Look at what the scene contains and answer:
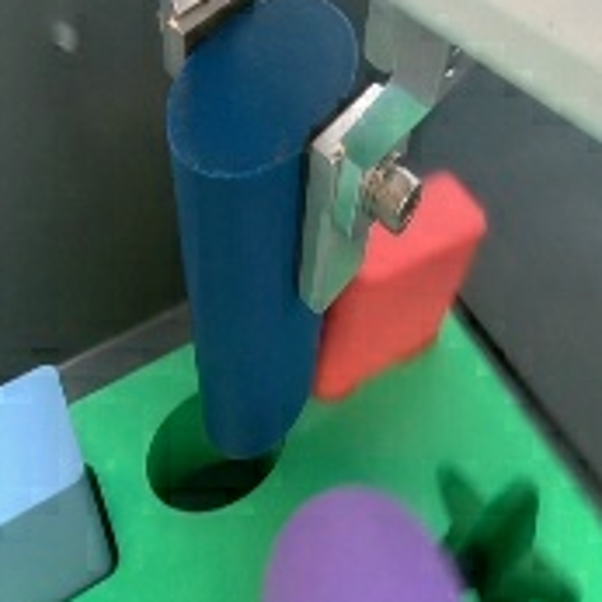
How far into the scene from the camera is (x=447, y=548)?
0.197 metres

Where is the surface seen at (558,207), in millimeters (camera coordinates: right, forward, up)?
(134, 300, 37)

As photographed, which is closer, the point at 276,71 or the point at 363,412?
the point at 276,71

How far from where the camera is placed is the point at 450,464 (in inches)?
8.46

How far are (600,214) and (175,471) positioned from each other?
0.229 meters

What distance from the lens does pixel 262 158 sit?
108 mm

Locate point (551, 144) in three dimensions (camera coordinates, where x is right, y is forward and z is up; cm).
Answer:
(13.3, 30.5, 6.2)

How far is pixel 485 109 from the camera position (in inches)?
12.88

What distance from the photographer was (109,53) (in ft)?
0.745

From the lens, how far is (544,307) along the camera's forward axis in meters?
0.298

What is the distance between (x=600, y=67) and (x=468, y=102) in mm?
280

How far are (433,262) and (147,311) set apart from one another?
0.157 m

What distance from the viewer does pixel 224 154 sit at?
0.109 metres

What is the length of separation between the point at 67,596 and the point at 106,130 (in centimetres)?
14.9

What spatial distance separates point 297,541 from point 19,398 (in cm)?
8.3

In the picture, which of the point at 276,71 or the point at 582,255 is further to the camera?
the point at 582,255

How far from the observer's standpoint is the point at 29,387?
14.7 cm

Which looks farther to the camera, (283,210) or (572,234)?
(572,234)

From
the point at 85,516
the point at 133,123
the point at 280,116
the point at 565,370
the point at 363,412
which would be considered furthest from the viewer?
the point at 565,370

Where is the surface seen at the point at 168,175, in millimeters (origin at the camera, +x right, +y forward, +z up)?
(-66, 266, 47)

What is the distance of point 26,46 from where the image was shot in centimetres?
20.7

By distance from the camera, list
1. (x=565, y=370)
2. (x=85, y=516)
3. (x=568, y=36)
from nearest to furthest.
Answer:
(x=568, y=36) < (x=85, y=516) < (x=565, y=370)

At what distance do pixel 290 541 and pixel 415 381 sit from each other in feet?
0.355
